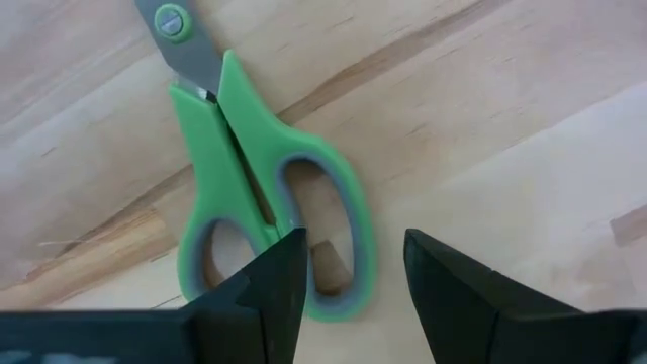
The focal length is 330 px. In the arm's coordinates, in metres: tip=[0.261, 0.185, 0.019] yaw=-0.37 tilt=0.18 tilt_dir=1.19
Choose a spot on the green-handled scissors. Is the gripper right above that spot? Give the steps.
Green-handled scissors: pixel (273, 143)
Where the gripper would land: (354, 236)
Error right in the image ~ -0.027 m
Error up in the image ~ 0.034 m
Image right, in the arm's axes = (cos(yaw), sin(yaw)) = (cos(-0.37), sin(-0.37)) = (0.932, -0.362)
Image up, in the arm's axes = (-sin(yaw), cos(yaw)) = (0.362, 0.932)
Move = error right * image right + error up * image up = -0.027 * (0.932, -0.362) + 0.034 * (0.362, 0.932) = (-0.013, 0.041) m
Target = tip + move = (0.261, 0.185) + (-0.013, 0.041) = (0.248, 0.226) m
Distance to move = sqrt((-0.013)**2 + 0.041**2) = 0.043 m
Lined up (within 0.02 m)? 0.043 >= 0.02, so no
